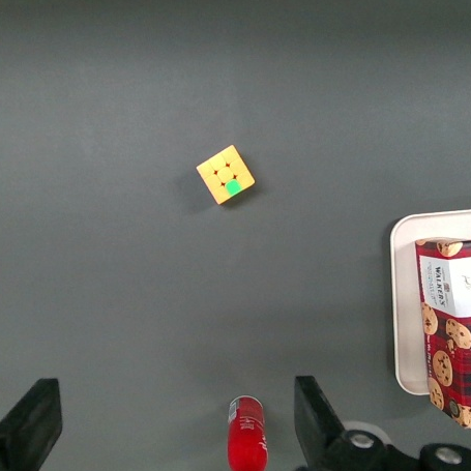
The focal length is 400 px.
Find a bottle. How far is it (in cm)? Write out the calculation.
Location: (245, 444)
Edges: (227, 444), (266, 444)
Apparent size = 266 − 227 = 39 px
Actual size ≈ 5.0 cm
Depth = focal length × actual size / apparent size = 400 × 5.0 / 39 = 51.3 cm
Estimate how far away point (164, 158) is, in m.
0.569
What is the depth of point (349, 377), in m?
0.601
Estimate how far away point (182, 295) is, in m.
0.594
